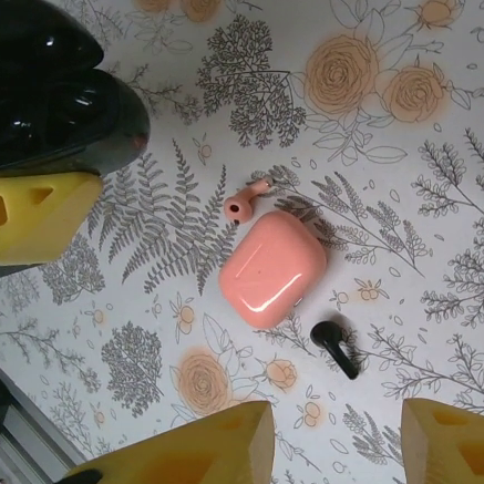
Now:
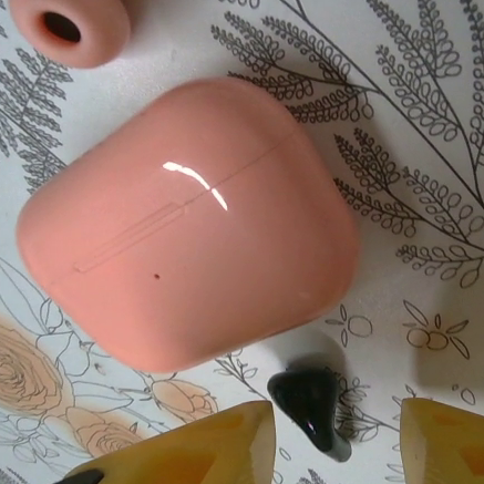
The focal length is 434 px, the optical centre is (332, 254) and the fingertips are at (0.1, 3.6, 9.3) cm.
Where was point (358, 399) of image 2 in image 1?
[354, 341]
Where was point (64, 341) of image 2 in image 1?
[229, 354]
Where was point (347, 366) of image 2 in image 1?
[343, 321]
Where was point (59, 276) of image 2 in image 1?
[230, 285]
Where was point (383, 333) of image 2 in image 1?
[352, 298]
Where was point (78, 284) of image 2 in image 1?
[237, 283]
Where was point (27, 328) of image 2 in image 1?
[214, 352]
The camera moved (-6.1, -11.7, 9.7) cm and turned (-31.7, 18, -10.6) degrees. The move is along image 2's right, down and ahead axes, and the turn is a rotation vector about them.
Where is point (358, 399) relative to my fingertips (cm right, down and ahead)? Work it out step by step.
Same point in image 1: (354, 341)
Lens distortion: small
Without the rotation = (354, 341) rotated by (31.7, -18, 10.6) degrees = (216, 80)
Parallax in y = 80 − 399 = -319 px
Pixels from centre = 80 − 254 = -174 px
Depth = (focal length × move down − pixels from centre × move ahead) ÷ parallax = (434 × (-11.7) − (-174) × 9.7) ÷ (-319) = (-5077.8 − (-1687.8)) ÷ (-319) = -3390 ÷ (-319) = 10.6 cm
Right of the camera = (x − centre x) × depth ÷ focal length = (358 − 332) × 10.6 ÷ 434 = 0.6 cm
Down from the camera = (y − centre y) × depth ÷ focal length = (399 − 254) × 10.6 ÷ 434 = 3.5 cm
Offset = (right, down, depth) − fingertips = (0.6, 3.5, 10.6) − (0.1, 3.6, 9.3) = (0.5, -0.1, 1.3) cm
If I closed now, would that point be between the fingertips? maybe
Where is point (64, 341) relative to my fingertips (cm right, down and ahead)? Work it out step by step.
Same point in image 1: (229, 354)
Lens distortion: small
Without the rotation = (229, 354) rotated by (31.7, -18, 10.6) degrees = (60, 62)
Parallax in y = 62 − 341 = -279 px
Pixels from centre = 62 − 254 = -192 px
Depth = (focal length × move down − pixels from centre × move ahead) ÷ parallax = (434 × (-11.7) − (-192) × 9.7) ÷ (-279) = (-5077.8 − (-1862.4)) ÷ (-279) = -3215.4 ÷ (-279) = 11.5 cm
Right of the camera = (x − centre x) × depth ÷ focal length = (64 − 332) × 11.5 ÷ 434 = -7.1 cm
Down from the camera = (y − centre y) × depth ÷ focal length = (341 − 254) × 11.5 ÷ 434 = 2.3 cm
Offset = (right, down, depth) − fingertips = (-7.1, 2.3, 11.5) − (0.1, 3.6, 9.3) = (-7.2, -1.3, 2.2) cm
If I closed now, would that point be between the fingertips? no
